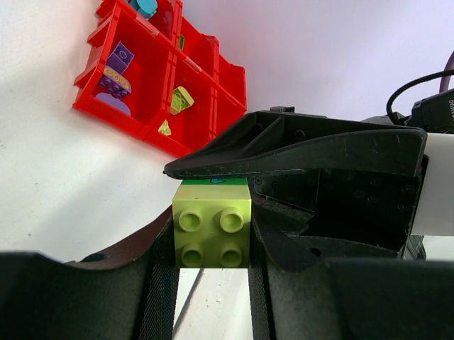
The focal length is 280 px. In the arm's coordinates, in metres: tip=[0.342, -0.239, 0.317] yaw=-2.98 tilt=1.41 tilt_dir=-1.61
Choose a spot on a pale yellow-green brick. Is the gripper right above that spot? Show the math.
Pale yellow-green brick: pixel (213, 230)
Going straight down, the gripper lands at: (17, 252)
Offset right in the picture ≈ -0.028 m (measured parallel to the ground, though from here the point appears right of the landing spot)
Offset up in the picture ≈ -0.022 m (measured parallel to the ground, though from here the point appears above the landing spot)
Picture right, in the arm's axes = (cos(yaw), sin(yaw)) = (cos(-2.98), sin(-2.98)) = (-0.987, -0.161)
Picture up, in the arm's axes = (-sin(yaw), cos(yaw)) = (0.161, -0.987)
Move = offset right * picture right + offset up * picture up = -0.028 * (-0.987, -0.161) + (-0.022) * (0.161, -0.987) = (0.024, 0.026) m
New position = tip + move = (0.342, -0.239) + (0.024, 0.026) = (0.366, -0.213) m
Distance to move = sqrt(0.024^2 + 0.026^2) = 0.035 m
Lined up (within 0.02 m)? 0.035 >= 0.02, so no
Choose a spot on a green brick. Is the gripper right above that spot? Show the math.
Green brick: pixel (213, 181)
Going straight down, the gripper lands at: (17, 252)
Offset right in the picture ≈ -0.017 m (measured parallel to the ground, though from here the point appears right of the landing spot)
Offset up in the picture ≈ 0.005 m
Picture right, in the arm's axes = (cos(yaw), sin(yaw)) = (cos(-2.98), sin(-2.98)) = (-0.987, -0.161)
Picture up, in the arm's axes = (-sin(yaw), cos(yaw)) = (0.161, -0.987)
Move = offset right * picture right + offset up * picture up = -0.017 * (-0.987, -0.161) + 0.005 * (0.161, -0.987) = (0.018, -0.002) m
New position = tip + move = (0.342, -0.239) + (0.018, -0.002) = (0.360, -0.241) m
Distance to move = sqrt(0.018^2 + (-0.002)^2) = 0.018 m
Lined up (within 0.02 m)? 0.018 < 0.02, so yes
